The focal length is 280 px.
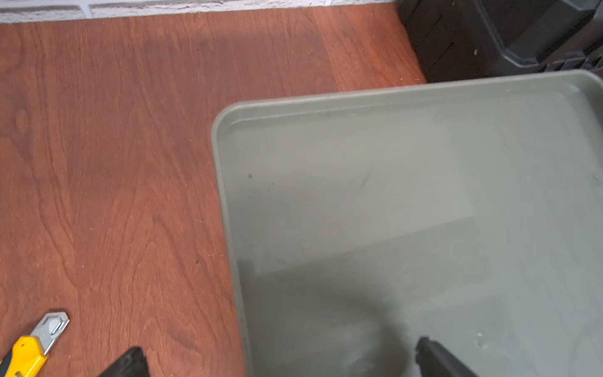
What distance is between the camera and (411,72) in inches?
16.56

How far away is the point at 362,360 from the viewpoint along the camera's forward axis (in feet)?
0.341

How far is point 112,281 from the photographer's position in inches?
10.48

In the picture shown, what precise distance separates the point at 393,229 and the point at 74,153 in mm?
337

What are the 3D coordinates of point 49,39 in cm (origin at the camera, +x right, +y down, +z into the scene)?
(-30.3, -16.8, 32.3)

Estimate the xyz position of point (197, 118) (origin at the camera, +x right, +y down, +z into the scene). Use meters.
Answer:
(-0.127, -0.079, 0.334)

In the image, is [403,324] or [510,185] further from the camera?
[510,185]

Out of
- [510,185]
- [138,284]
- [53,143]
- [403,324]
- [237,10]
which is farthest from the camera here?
[237,10]

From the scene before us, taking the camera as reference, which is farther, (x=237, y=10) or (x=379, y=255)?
(x=237, y=10)

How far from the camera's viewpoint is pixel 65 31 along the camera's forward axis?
0.330m

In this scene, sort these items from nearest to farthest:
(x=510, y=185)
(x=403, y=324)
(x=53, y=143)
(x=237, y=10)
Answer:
(x=403, y=324) → (x=510, y=185) → (x=53, y=143) → (x=237, y=10)

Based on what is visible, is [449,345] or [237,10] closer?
[449,345]

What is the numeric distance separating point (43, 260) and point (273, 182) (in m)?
0.288

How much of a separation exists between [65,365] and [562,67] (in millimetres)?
577

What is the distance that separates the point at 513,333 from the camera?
0.117 metres

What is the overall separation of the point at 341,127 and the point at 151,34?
0.348m

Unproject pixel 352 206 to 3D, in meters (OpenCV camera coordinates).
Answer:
(0.021, 0.007, 0.118)

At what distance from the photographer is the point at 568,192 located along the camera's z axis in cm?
14.3

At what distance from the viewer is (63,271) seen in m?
0.259

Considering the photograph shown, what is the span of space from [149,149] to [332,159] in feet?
0.875

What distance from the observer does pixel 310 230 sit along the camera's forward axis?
11.2cm

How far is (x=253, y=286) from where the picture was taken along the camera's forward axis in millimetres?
102

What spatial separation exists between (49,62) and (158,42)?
12.3cm
